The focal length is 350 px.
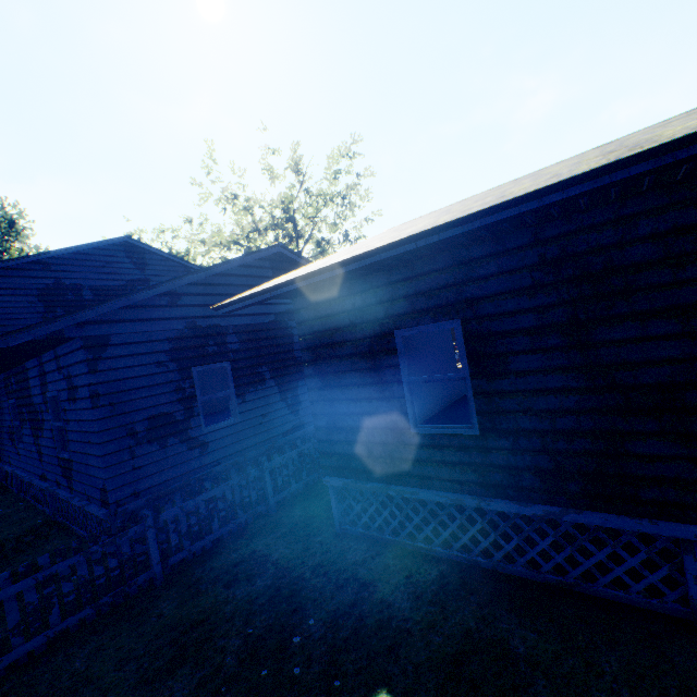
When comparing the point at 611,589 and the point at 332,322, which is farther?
the point at 332,322

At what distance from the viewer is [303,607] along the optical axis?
4.84 metres

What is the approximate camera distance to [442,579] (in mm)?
4898

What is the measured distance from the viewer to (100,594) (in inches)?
210

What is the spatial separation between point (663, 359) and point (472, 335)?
6.33 feet

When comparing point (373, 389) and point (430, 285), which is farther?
point (373, 389)

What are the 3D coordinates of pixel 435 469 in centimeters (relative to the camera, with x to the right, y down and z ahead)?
(130, 182, 521)

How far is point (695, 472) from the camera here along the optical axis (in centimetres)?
348

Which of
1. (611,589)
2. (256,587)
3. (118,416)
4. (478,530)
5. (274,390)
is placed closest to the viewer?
(611,589)

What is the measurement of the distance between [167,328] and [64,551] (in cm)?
449

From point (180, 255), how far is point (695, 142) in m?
59.4

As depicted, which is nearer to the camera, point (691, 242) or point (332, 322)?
point (691, 242)

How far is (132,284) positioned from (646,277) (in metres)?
19.1

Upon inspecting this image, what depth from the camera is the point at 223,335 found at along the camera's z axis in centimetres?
911

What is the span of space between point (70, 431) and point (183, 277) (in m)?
4.26

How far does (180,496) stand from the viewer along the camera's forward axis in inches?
253

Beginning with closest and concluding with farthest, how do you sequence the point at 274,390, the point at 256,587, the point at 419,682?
the point at 419,682
the point at 256,587
the point at 274,390

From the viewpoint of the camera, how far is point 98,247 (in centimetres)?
1592

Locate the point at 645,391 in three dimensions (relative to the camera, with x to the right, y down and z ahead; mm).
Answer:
(3100, 449, 3641)

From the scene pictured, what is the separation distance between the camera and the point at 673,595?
376 centimetres

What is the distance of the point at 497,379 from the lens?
4523 millimetres

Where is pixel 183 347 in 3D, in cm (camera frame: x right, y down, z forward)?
(-390, -1, 823)

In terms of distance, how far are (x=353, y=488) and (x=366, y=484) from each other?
0.57m
